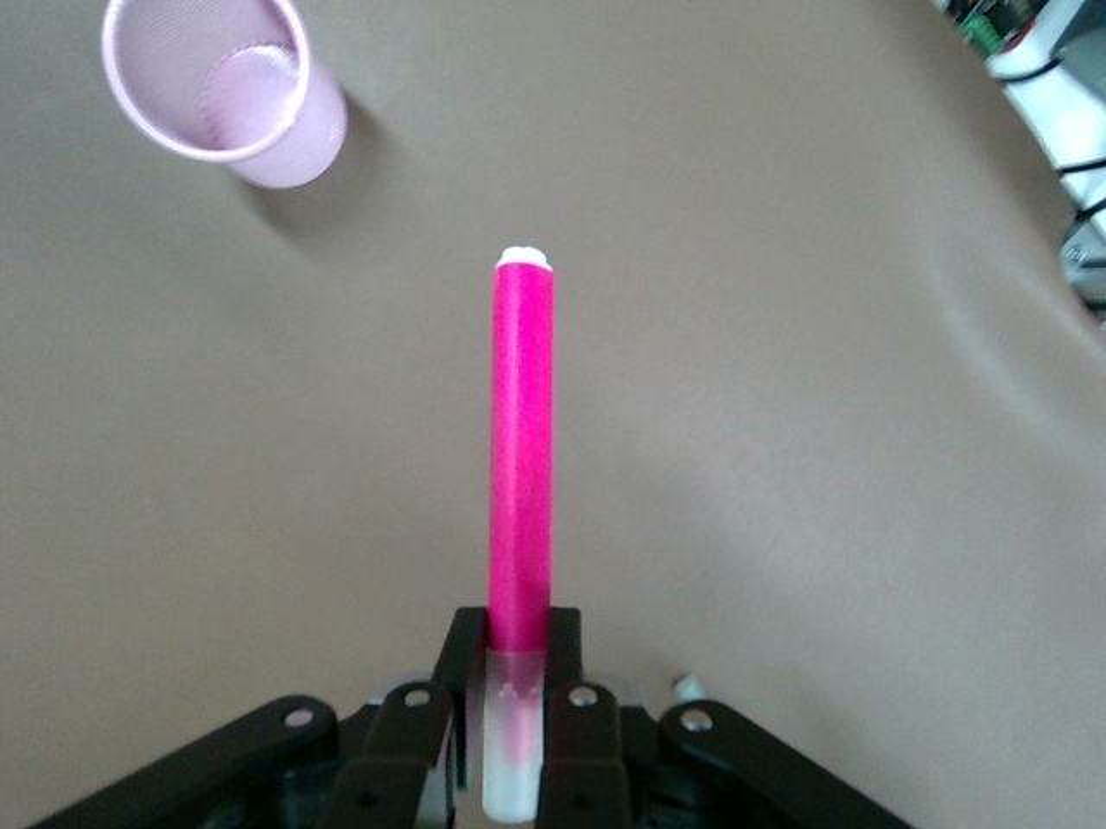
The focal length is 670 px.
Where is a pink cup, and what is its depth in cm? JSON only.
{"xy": [220, 78], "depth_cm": 38.2}
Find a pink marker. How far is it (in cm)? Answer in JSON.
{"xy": [521, 517], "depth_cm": 15.3}
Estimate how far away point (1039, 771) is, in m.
0.527
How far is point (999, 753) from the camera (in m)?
0.521
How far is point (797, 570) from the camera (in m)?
0.478
